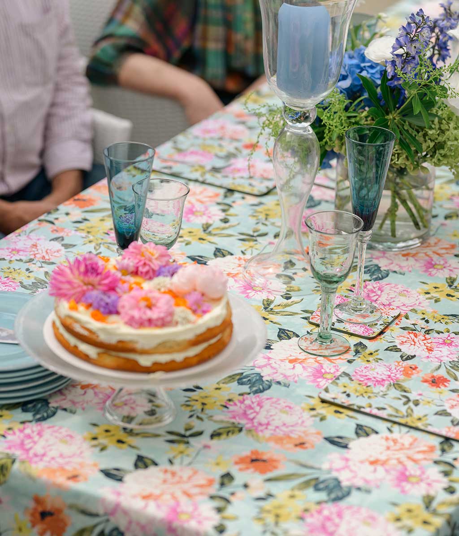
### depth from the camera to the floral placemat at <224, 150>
2.01 m.

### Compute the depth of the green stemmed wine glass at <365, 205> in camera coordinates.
1.47 m.

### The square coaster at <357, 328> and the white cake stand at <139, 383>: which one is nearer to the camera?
The white cake stand.

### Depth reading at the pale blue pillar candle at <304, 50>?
1.47 m.

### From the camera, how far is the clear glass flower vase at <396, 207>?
1.65 m.

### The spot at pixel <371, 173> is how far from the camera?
1.45 m.

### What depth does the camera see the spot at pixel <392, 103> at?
1.56 m.

